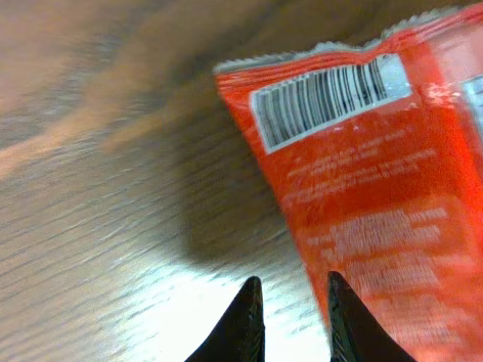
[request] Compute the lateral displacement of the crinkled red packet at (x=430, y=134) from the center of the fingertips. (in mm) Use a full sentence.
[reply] Lining my fingers up with the crinkled red packet at (x=430, y=134) takes a sideways move of 50 millimetres to the right.
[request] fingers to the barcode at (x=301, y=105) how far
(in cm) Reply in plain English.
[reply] Straight-line range from the fingertips to the barcode at (x=301, y=105): 6.5 centimetres.
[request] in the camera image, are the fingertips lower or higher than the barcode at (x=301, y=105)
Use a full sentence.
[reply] In the camera image, the fingertips appear lower than the barcode at (x=301, y=105).
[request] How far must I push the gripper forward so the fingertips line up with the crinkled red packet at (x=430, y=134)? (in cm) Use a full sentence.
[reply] Measured along the approach axis, the fingertips are short of the crinkled red packet at (x=430, y=134) by 4.1 centimetres.
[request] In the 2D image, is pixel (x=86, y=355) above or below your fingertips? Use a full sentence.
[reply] Pixel (x=86, y=355) appears below the fingertips in the 2D image.
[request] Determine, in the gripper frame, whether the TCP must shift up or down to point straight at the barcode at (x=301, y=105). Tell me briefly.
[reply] The gripper should go up.
